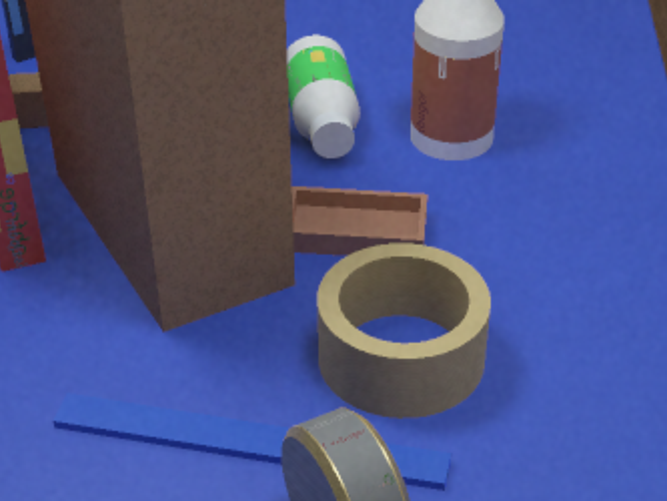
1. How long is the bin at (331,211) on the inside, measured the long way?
84 millimetres.
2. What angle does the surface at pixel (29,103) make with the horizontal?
89°.
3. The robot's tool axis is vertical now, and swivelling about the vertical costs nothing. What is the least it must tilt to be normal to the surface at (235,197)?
90°.
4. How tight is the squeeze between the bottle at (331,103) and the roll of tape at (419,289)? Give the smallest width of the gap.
147 millimetres.
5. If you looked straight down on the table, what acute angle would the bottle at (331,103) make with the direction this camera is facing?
8°.
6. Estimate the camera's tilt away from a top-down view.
51°.
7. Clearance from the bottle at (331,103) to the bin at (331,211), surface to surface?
42 millimetres.
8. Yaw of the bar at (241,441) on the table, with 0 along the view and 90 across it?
77°.
